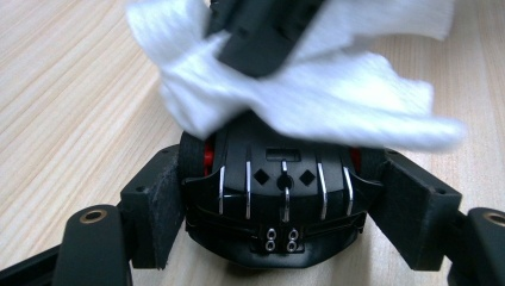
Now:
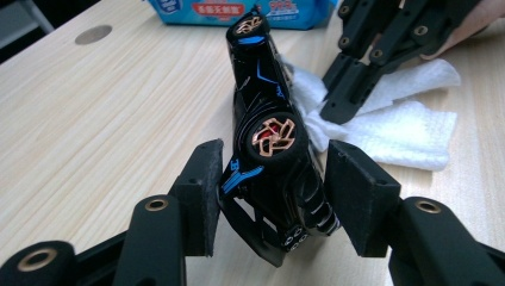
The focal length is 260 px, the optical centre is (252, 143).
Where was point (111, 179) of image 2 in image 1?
[79, 112]
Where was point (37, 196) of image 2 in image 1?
out of view
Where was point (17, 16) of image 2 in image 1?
out of view
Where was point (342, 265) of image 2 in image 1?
hidden
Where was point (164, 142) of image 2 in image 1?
[143, 71]
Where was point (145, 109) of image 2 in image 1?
[115, 36]
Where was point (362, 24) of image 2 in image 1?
out of view
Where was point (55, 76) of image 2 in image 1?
out of view
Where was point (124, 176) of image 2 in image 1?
[96, 109]
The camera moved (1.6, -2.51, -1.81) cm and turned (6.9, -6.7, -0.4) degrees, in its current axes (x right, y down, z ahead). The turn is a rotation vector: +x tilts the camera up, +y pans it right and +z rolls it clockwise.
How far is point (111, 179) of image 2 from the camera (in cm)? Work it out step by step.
In image 1: (79, 112)
Lens distortion: small
Without the rotation = (79, 112) rotated by (-6.9, 6.7, 0.4) degrees = (121, 143)
Shift in y = 143 − 179 = -36 px
Pixels from centre = 143 − 143 = 0 px
Depth = (focal length × move down − pixels from centre × move ahead) ÷ shift = (260 × (-2.51) − 0 × (-1.81)) ÷ (-36) = (-652.6 − 0) ÷ (-36) = -652.6 ÷ (-36) = 18.1 cm
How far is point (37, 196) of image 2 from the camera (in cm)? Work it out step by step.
In image 1: out of view, so can't triangulate
Depth by eye ≈ 18.2 cm
